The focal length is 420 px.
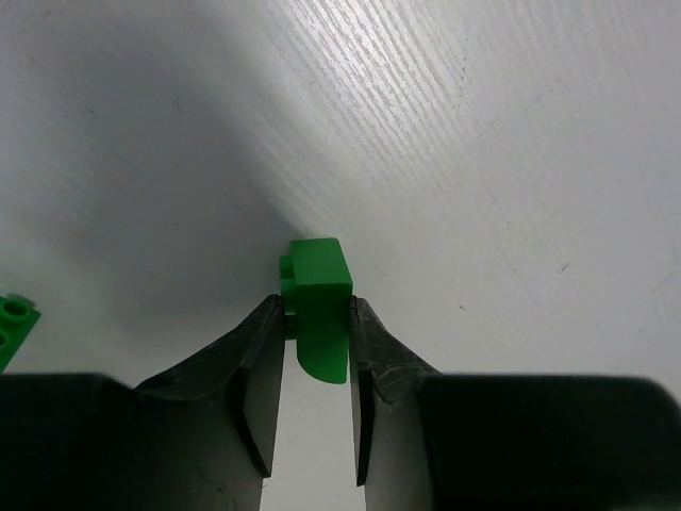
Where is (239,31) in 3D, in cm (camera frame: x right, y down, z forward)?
(-2.8, -6.9, 12.5)

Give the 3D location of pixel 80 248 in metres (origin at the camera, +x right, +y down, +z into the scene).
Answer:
(-0.090, -0.004, 0.149)

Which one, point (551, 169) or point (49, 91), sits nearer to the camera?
point (49, 91)

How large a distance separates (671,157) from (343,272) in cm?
15.2

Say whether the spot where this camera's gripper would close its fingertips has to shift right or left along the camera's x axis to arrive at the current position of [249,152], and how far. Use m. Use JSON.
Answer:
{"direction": "left", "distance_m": 0.023}

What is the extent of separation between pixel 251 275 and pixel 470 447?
0.14m

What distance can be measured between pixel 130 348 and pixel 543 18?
19.8 cm

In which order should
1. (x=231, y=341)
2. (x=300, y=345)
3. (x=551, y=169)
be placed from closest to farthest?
(x=231, y=341) < (x=300, y=345) < (x=551, y=169)

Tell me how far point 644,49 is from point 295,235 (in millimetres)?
145

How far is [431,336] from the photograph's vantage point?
0.20 m

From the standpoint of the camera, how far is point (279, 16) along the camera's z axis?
0.12 meters

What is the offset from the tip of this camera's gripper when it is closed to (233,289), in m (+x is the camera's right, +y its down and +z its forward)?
(-0.035, -0.005, 0.019)

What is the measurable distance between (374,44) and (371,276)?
0.09 metres

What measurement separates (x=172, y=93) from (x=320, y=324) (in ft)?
0.29

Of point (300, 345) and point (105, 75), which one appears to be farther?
point (300, 345)

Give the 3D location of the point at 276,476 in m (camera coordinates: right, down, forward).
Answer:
(-0.032, 0.123, 0.235)

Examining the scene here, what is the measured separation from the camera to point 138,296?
162mm

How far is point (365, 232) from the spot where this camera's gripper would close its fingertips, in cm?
3.7

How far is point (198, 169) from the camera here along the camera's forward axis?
5.61 inches

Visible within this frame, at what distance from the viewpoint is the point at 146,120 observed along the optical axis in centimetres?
13.2

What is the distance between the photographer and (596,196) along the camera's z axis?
179 millimetres

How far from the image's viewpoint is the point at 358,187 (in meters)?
0.16

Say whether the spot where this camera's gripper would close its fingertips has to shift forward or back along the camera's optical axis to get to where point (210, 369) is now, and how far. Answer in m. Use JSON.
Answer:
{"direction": "back", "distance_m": 0.068}

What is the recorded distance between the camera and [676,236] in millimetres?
199

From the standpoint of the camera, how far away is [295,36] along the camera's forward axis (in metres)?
0.13

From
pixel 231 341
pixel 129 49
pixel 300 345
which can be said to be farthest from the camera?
pixel 300 345
